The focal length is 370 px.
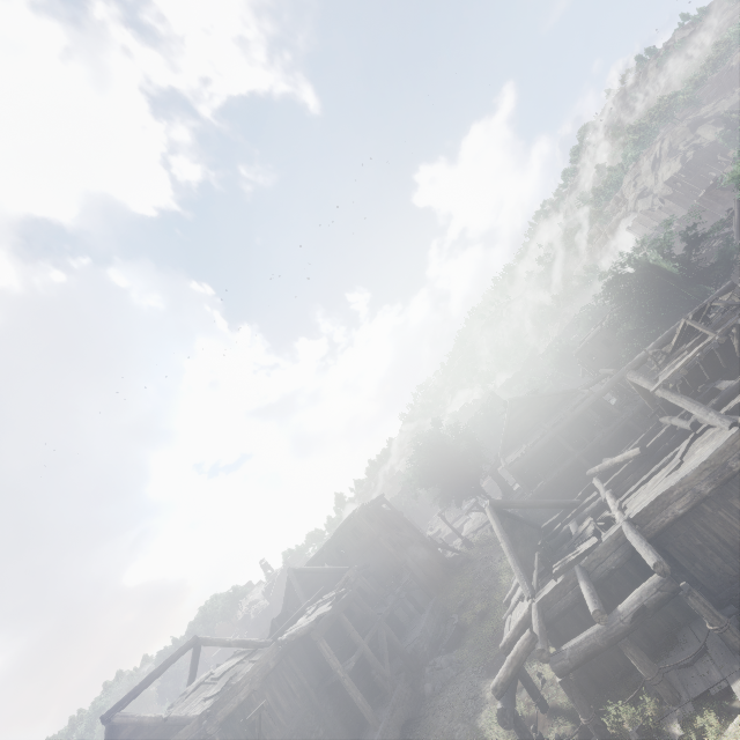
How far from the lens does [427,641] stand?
22469 millimetres

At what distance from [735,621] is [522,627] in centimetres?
640

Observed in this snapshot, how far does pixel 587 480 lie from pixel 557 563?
59.4ft

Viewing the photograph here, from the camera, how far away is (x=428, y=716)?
17.6 m

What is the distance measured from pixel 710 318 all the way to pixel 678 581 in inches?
415

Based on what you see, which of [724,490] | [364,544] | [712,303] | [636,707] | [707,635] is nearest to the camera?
[707,635]

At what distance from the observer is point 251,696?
54.6 ft

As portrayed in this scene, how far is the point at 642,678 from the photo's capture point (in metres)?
11.5

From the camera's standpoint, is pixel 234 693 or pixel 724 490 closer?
pixel 724 490

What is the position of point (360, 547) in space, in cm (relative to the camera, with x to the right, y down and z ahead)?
(-87, 1565, 3262)

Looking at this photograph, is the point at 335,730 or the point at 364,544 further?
the point at 364,544

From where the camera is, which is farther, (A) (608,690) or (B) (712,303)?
(B) (712,303)

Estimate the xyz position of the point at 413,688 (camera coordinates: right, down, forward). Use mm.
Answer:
(2375, 17447, 20266)

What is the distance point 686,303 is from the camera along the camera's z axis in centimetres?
3017

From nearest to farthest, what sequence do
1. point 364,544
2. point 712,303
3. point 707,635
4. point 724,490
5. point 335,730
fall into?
point 707,635 → point 724,490 → point 712,303 → point 335,730 → point 364,544

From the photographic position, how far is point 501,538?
669 inches

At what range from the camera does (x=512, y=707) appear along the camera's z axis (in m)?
11.9

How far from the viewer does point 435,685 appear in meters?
19.4

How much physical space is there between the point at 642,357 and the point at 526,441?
601 inches

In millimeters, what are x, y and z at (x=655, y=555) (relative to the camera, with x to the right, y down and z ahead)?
(8136, 5298, 10562)

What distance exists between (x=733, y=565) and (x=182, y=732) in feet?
69.4

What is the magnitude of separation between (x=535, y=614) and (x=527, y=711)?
451cm

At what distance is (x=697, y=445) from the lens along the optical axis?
43.7 ft
